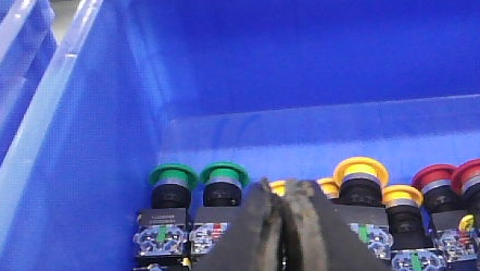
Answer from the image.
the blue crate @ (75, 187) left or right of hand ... left
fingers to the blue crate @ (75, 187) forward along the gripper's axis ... 6.5 inches
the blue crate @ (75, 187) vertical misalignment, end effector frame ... down 3.1 inches
